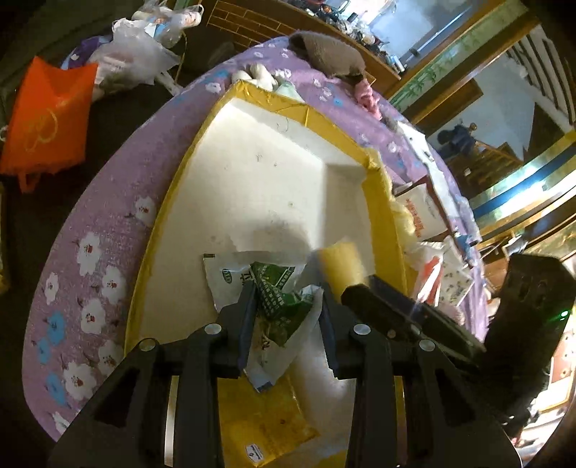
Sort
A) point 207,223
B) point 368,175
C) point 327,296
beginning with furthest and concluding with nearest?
1. point 368,175
2. point 207,223
3. point 327,296

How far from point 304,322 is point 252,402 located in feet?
0.184

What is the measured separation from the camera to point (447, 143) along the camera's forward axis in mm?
2402

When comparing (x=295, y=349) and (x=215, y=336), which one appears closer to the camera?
(x=215, y=336)

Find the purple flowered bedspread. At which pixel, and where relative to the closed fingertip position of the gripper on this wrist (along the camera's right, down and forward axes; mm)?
(119, 202), offset (-111, -57, -13)

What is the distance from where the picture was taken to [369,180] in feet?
0.798

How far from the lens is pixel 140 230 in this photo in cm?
11.6

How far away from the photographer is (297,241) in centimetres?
17.7

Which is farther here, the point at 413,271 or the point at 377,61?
the point at 377,61

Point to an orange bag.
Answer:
(47, 115)

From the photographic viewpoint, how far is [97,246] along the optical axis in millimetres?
102

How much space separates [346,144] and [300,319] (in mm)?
184

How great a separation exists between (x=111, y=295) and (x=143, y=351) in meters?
0.059

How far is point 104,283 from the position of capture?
95 mm

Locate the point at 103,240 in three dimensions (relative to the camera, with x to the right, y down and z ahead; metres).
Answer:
(-0.114, 0.003, 0.104)

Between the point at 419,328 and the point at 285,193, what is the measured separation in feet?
0.474

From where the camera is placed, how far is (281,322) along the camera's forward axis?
0.115 m

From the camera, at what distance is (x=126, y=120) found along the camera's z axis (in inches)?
18.77

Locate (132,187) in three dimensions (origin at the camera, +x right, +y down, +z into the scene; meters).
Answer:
(-0.106, -0.033, 0.124)
